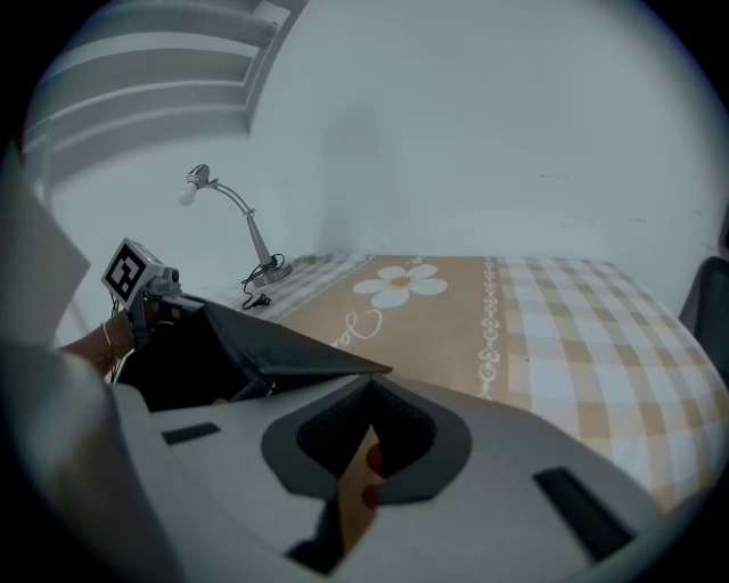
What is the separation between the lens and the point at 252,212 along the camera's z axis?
473 mm

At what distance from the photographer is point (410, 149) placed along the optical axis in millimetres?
338

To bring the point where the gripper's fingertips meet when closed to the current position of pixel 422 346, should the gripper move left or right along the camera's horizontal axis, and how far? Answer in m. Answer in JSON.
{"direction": "right", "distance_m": 0.062}

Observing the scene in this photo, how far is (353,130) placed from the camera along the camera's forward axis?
0.373 metres

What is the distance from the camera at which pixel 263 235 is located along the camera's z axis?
2.419ft

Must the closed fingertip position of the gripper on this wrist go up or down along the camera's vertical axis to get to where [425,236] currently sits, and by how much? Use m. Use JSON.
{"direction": "up", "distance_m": 0.193}

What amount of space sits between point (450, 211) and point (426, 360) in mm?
357

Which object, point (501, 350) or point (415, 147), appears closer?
point (501, 350)

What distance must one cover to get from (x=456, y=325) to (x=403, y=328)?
0.204 feet

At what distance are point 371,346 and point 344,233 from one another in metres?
0.457

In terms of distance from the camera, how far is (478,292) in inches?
9.23

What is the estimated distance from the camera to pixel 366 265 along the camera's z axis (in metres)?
0.457

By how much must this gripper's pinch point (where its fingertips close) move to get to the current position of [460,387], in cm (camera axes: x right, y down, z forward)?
(8.1, 2.7, 1.2)

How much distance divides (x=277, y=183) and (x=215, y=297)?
540mm

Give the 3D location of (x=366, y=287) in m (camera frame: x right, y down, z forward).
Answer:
(-0.006, -0.004, 0.333)

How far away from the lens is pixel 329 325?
9.49 inches

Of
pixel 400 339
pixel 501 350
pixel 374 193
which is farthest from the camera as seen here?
pixel 374 193

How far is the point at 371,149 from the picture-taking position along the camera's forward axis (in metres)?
0.380

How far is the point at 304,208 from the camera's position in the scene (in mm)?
600

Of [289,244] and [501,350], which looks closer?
[501,350]

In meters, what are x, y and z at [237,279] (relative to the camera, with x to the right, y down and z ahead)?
(-0.596, -0.046, 0.663)

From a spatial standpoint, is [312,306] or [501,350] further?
[312,306]

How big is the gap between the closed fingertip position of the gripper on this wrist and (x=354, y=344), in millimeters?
90

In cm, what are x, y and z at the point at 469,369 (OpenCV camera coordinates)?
(8.9, 7.1, 13.1)

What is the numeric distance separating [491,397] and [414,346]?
87 millimetres

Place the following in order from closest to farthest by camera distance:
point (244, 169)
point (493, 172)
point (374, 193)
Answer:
point (493, 172) < point (374, 193) < point (244, 169)

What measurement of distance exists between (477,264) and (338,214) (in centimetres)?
43.6
